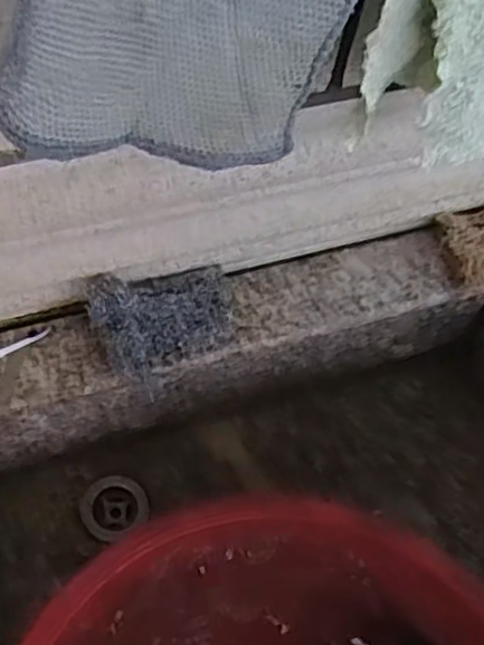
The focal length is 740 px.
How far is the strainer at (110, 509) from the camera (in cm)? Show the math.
Endpoints: (84, 524), (142, 487)
Actual size ≈ 6.2 cm
Apparent size = sqrt((142 - 84)^2 + (524 - 487)^2) = 69 px
Depth = focal length * actual size / apparent size = 740 * 6.2 / 69 = 66.5 cm
